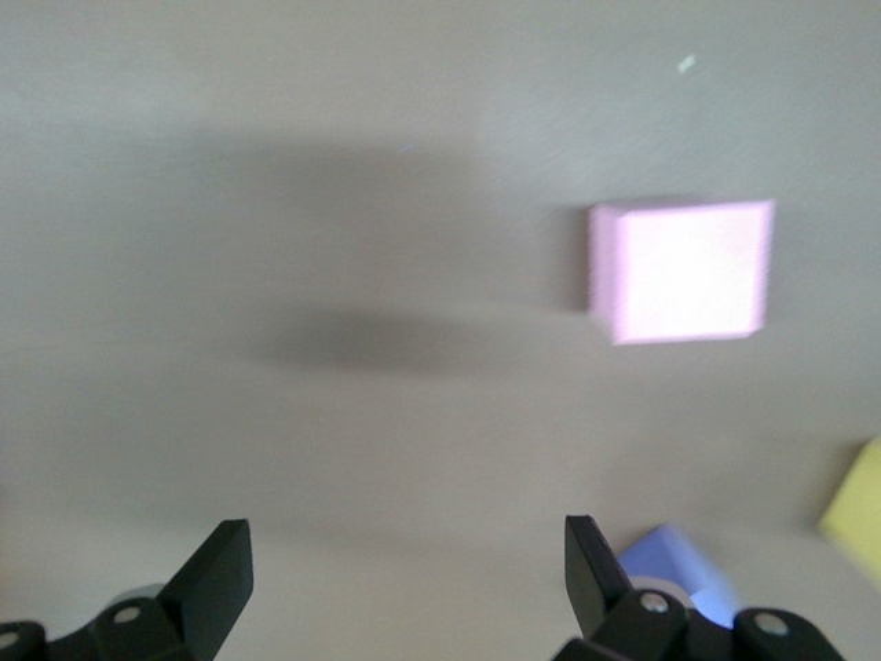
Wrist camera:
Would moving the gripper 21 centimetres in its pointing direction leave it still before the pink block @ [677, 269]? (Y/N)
N
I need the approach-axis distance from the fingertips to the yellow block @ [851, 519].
13.7 centimetres
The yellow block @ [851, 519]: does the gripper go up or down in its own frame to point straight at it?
down
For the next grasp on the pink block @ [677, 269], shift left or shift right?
right
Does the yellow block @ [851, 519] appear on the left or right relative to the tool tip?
right
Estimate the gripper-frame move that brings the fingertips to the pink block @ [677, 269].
11.8 centimetres right, 7.9 centimetres up and 8.7 centimetres forward
